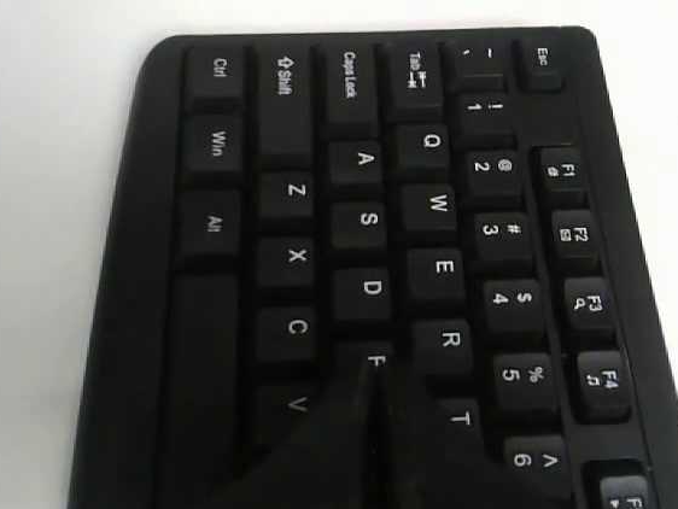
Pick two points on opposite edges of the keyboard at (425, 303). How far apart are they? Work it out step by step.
Physical size ~ 14.2 cm
Opposite edges: (97, 303), (653, 303)
Size in pixels = 653 - 97 = 556 px
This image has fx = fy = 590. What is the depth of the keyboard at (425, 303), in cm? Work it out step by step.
Distance from the camera = focal length * physical size / size in pixels = 590 * 14.2 / 556 = 15.1 cm
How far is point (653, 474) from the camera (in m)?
0.139
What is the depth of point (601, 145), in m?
0.170
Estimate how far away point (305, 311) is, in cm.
14.7
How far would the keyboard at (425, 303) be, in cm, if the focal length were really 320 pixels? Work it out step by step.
Distance from the camera = focal length * physical size / size in pixels = 320 * 14.2 / 556 = 8.2 cm
